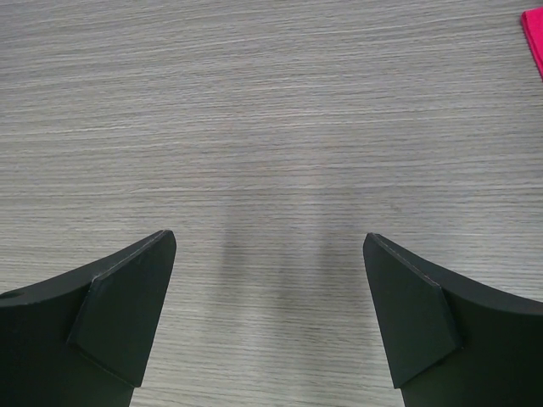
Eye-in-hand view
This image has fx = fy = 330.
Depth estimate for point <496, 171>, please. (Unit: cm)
approximately 20.3 cm
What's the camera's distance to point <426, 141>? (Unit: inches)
approximately 8.5 in
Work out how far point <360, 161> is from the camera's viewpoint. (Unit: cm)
approximately 22.0 cm
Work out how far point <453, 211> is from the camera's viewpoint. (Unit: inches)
approximately 8.0 in
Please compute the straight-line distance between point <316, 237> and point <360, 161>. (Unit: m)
approximately 0.059 m
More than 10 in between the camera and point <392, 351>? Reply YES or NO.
NO
